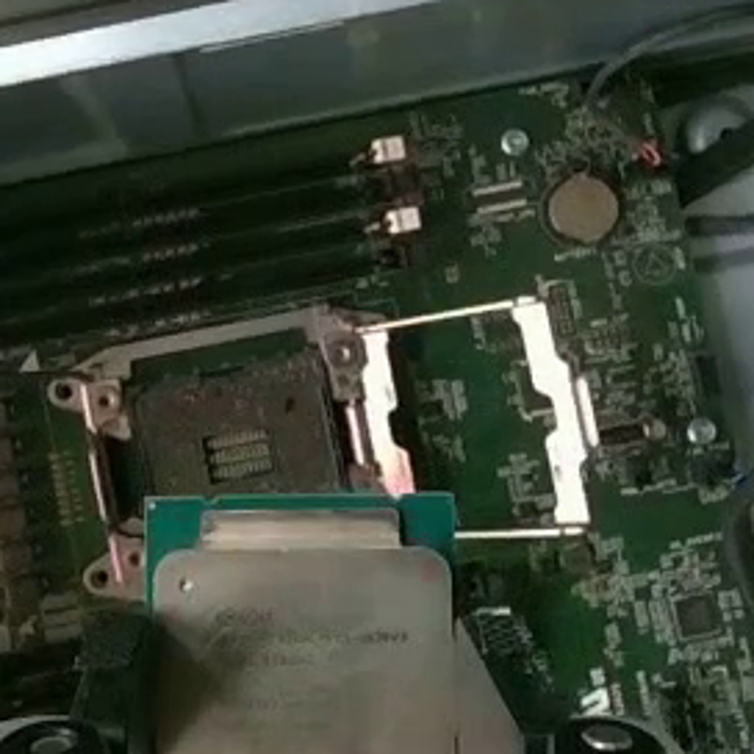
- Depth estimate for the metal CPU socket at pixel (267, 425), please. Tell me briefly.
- The metal CPU socket at pixel (267, 425) sits about 12.6 inches away.
